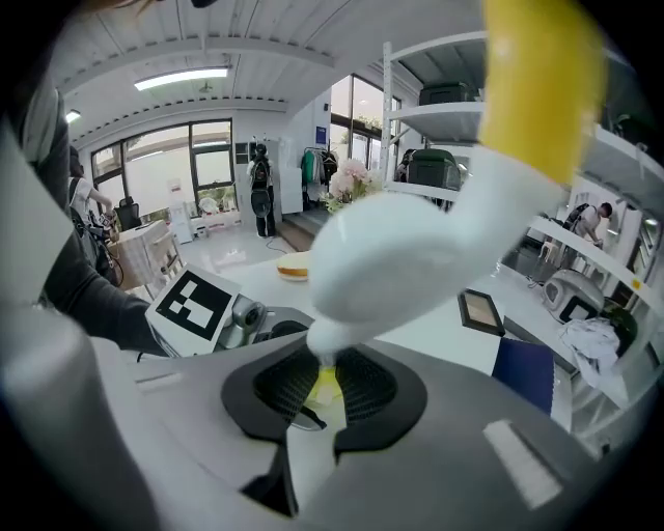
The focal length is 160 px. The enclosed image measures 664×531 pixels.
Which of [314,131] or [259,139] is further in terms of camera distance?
[314,131]

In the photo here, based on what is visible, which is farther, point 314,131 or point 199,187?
point 314,131

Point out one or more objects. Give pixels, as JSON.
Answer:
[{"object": "brush", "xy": [414, 249]}]

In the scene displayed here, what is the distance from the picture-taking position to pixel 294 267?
1.398 feet

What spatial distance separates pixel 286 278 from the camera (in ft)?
1.38

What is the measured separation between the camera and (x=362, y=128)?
3.91 meters

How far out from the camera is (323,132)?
334.1 centimetres

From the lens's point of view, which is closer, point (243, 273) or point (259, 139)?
point (243, 273)

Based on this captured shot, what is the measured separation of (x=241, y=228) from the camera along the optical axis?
3275mm

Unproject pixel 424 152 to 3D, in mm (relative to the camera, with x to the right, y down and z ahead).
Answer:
(573, -652, 753)

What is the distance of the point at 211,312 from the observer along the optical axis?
11.4 cm

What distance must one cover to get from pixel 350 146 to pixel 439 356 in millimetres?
5217

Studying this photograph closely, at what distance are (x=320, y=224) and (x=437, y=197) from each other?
241.0cm

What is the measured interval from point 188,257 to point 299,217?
7.680 feet

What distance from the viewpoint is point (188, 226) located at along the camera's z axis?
250.3cm

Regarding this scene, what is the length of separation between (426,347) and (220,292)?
0.33m

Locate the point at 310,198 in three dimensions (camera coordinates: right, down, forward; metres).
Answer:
(-0.494, -1.549, 3.754)

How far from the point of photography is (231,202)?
321.2 cm
